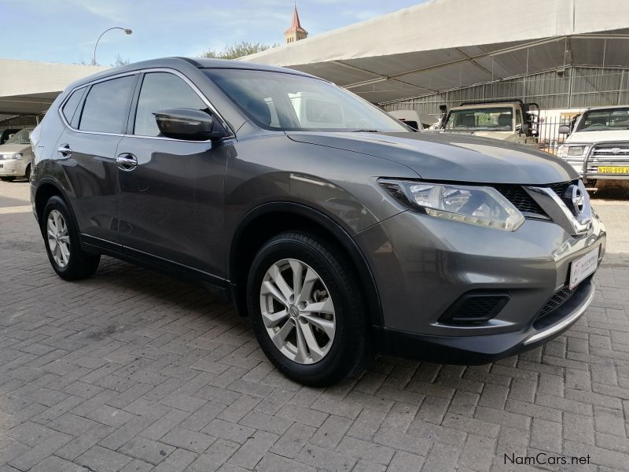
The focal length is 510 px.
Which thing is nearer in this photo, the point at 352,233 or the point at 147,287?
the point at 352,233

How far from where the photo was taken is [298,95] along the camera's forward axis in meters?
3.37

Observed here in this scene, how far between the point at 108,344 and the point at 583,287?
2834 mm

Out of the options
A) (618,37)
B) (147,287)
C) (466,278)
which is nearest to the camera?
(466,278)

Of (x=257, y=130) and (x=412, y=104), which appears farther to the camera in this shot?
(x=412, y=104)

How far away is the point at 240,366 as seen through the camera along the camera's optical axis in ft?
9.57

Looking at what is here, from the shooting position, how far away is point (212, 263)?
9.78 ft

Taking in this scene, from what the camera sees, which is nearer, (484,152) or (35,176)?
(484,152)

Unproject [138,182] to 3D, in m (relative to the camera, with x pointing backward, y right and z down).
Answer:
(-3.35, -1.16, -0.35)

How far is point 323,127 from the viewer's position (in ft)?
9.95

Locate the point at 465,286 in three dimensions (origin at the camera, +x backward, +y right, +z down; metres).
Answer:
(-2.08, 0.62, 0.21)

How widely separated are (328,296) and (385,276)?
1.22ft

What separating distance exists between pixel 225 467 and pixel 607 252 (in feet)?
16.9

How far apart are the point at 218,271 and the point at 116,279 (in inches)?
85.4

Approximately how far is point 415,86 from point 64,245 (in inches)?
708

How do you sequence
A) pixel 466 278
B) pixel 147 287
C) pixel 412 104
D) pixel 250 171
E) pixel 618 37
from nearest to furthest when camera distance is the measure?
pixel 466 278
pixel 250 171
pixel 147 287
pixel 618 37
pixel 412 104

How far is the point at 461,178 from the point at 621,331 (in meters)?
2.06

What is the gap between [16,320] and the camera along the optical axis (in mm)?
3725

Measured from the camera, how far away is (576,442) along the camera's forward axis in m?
2.16

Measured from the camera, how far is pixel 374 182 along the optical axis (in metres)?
2.23

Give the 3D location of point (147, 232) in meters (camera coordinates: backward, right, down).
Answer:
(-3.38, -1.12, -0.02)

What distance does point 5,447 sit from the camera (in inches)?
86.2

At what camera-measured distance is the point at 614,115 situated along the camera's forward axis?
10.5 meters
